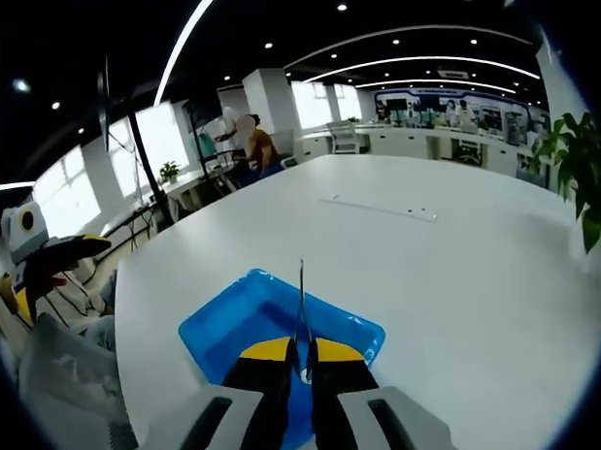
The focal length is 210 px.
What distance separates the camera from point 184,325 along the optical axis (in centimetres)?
16.9

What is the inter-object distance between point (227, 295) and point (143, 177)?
4.115 m

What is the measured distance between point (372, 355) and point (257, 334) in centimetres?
13.8

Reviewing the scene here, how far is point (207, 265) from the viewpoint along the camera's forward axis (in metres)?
0.366

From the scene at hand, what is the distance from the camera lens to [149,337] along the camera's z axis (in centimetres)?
21.3

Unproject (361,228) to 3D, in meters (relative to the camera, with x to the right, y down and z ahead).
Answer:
(0.114, 0.006, 0.370)

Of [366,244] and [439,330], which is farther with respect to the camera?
[366,244]

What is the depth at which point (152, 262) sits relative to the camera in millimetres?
430

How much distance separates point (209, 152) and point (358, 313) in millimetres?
1908

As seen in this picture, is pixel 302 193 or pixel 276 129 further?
pixel 276 129

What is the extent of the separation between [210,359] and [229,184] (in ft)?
7.383

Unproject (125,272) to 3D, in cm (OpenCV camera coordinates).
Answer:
(-50.7, 12.5, 42.0)

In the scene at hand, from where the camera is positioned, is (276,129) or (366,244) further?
(276,129)

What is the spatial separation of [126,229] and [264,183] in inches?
158.83

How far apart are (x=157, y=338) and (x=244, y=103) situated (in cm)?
512.2

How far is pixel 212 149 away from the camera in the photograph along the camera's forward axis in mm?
1678

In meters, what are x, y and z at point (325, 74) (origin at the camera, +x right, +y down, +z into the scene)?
(0.650, -3.983, 4.278)

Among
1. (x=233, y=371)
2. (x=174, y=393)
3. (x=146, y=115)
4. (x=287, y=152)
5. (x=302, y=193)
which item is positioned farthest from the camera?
(x=146, y=115)

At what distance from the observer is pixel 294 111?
12.723 ft

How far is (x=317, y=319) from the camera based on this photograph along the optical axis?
7.17 inches

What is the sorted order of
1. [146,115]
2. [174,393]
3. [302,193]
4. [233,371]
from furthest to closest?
[146,115], [302,193], [174,393], [233,371]

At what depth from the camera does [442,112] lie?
11.301 ft

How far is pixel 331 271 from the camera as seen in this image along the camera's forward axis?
0.285m
